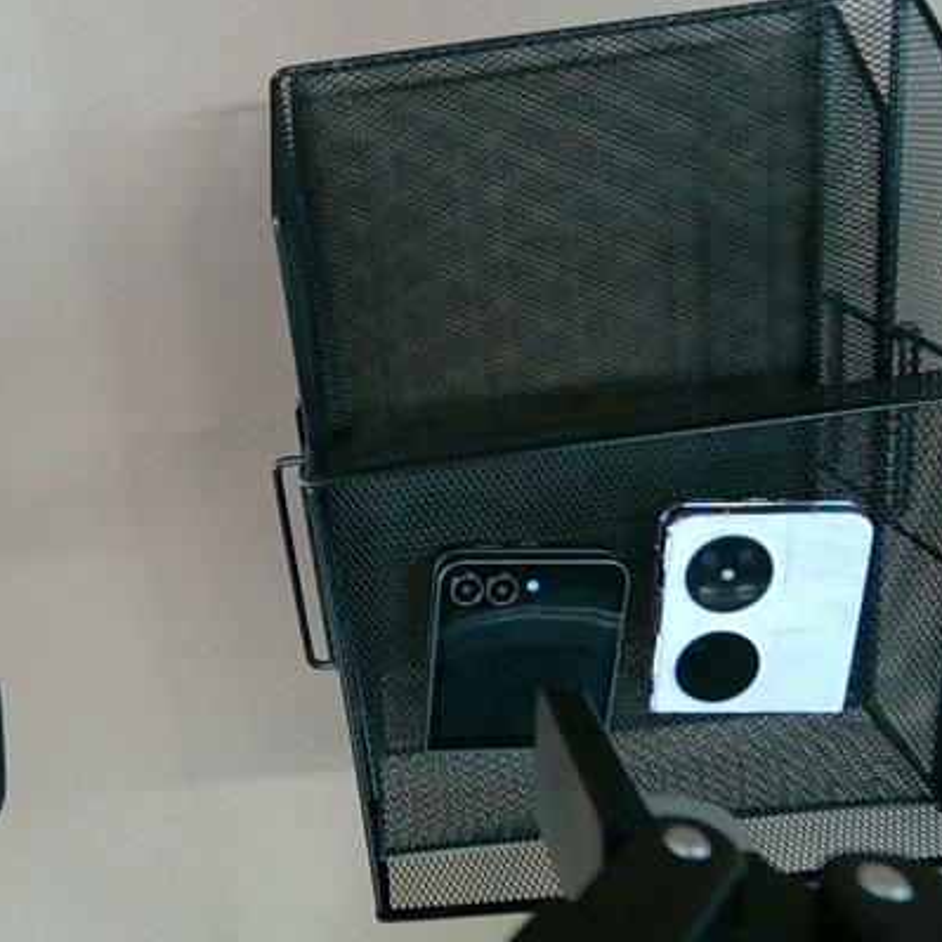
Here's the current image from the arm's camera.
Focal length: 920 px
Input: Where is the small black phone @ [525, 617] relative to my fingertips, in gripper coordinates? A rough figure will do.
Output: Right: 3 inches, down: 2 inches, forward: 7 inches
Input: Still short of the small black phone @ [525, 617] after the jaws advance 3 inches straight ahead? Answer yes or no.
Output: Yes
